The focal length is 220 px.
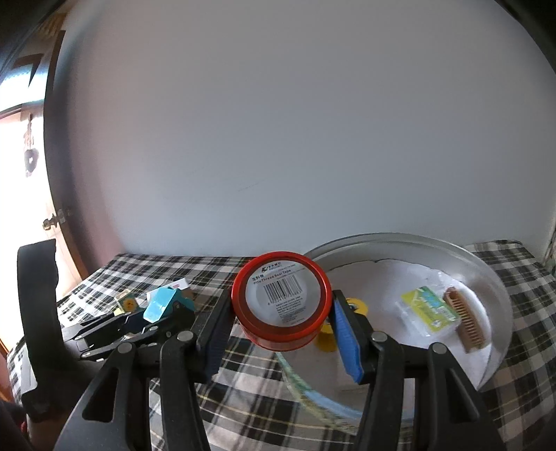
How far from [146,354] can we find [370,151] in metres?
0.364

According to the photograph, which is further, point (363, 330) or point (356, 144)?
point (356, 144)

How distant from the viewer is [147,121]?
40.4cm

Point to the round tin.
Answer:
[502,298]

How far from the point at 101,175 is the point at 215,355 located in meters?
0.750

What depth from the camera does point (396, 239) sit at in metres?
0.287

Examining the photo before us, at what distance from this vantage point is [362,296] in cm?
25.9

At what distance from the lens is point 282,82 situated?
306 mm

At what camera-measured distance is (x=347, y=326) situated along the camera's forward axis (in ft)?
0.265

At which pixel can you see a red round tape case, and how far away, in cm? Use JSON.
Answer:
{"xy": [282, 299], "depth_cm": 10.4}

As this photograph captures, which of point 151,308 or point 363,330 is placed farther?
point 151,308

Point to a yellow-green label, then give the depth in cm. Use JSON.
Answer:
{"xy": [428, 309], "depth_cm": 17.6}

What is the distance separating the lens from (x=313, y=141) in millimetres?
334

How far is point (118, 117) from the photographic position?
423 mm

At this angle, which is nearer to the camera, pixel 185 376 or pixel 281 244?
pixel 185 376

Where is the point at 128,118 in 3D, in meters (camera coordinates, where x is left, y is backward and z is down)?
(0.395, -0.415, -0.292)

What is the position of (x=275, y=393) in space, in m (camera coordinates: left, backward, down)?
(0.003, -0.158, 0.159)

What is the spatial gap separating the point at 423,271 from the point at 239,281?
287 millimetres

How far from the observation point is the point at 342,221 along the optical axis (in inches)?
14.49

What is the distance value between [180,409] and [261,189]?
370 millimetres
